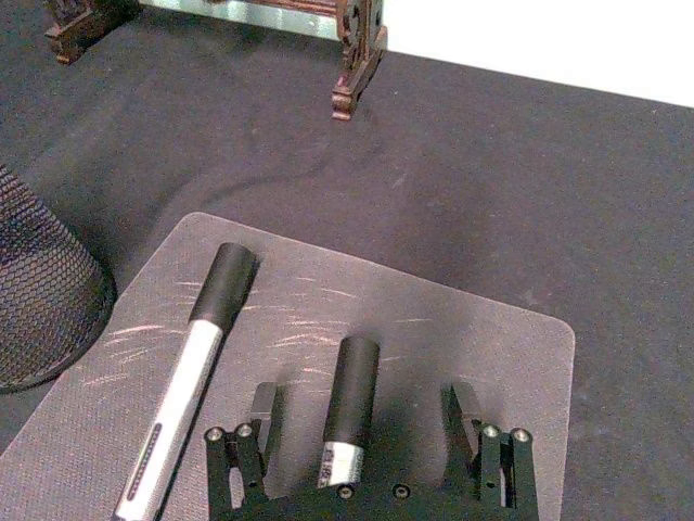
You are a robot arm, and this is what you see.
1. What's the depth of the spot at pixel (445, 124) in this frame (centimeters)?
I'd say 30.6 cm.
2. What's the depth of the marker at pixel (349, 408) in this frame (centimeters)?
I'd say 17.3 cm.
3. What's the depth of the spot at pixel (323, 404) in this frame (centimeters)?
I'd say 19.5 cm.
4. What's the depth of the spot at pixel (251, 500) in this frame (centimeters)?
I'd say 11.3 cm.
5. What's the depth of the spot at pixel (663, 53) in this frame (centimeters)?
I'd say 29.1 cm.
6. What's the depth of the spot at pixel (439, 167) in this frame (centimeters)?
I'd say 28.2 cm.
